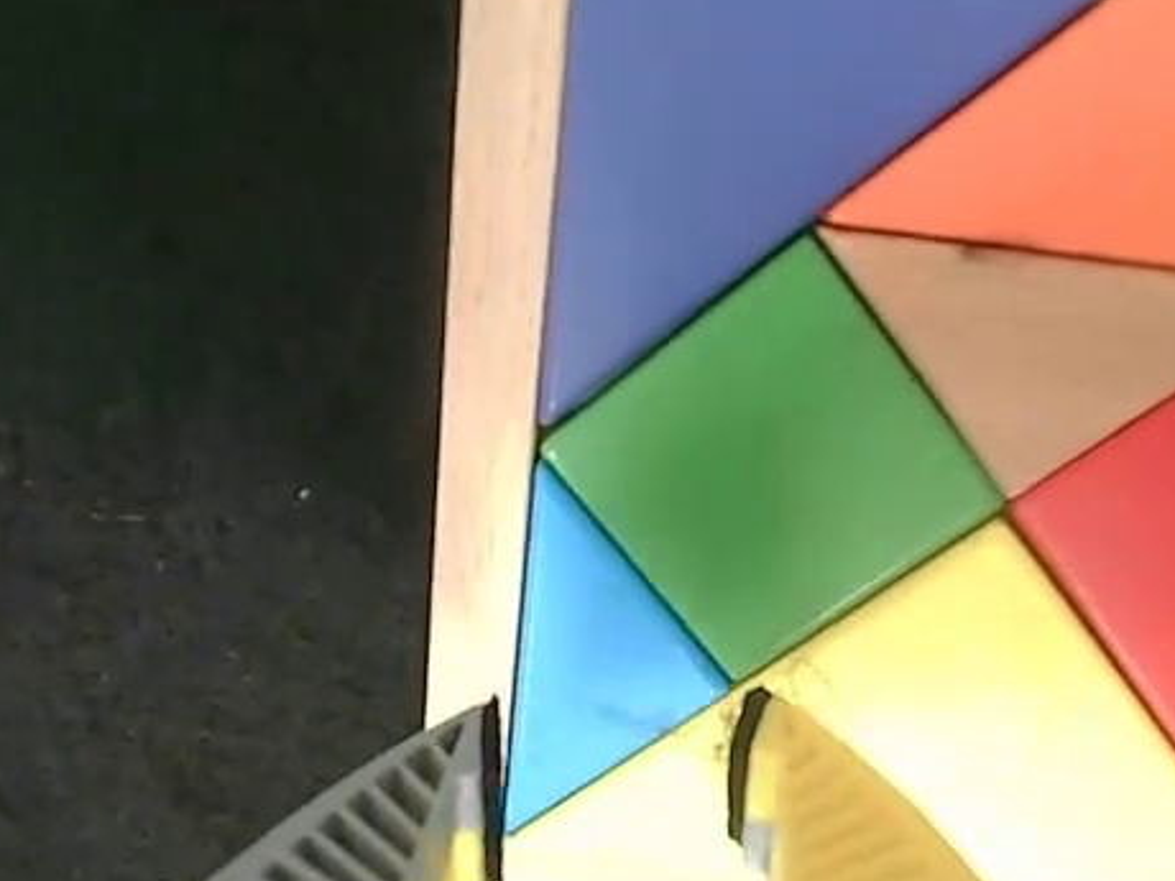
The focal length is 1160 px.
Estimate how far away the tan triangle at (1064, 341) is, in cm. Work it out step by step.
Physical span ≈ 2.2 cm
Endpoints: (1048, 473), (1074, 260)
Span in pixels = √((1074 − 1048)² + (473 − 260)²) = 215 px
Depth = focal length × physical span ÷ span in pixels = 1160 × 2.2 ÷ 215 = 11.9 cm
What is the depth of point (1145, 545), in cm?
12.3
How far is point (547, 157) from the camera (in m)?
0.117
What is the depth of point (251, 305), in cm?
13.3
